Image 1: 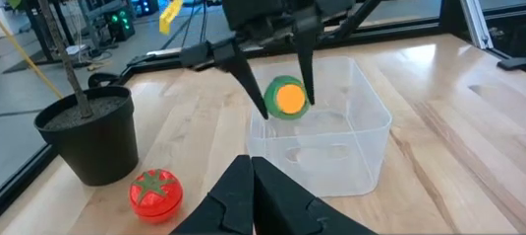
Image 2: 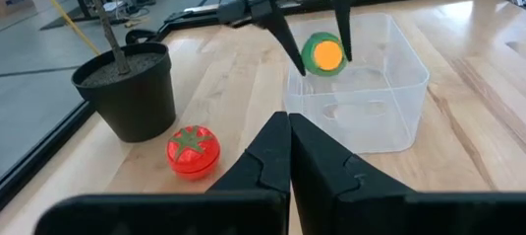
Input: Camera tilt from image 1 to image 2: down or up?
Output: down
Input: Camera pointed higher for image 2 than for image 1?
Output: no
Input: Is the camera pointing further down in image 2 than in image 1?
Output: yes
